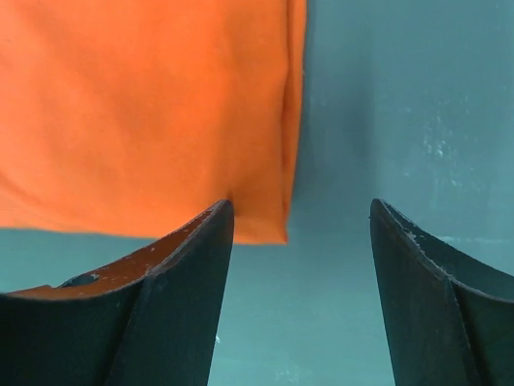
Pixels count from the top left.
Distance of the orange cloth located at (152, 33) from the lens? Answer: 145 mm
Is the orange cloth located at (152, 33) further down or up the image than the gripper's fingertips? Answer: up
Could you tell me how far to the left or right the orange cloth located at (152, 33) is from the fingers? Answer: left 57 mm
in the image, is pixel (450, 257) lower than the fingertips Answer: yes
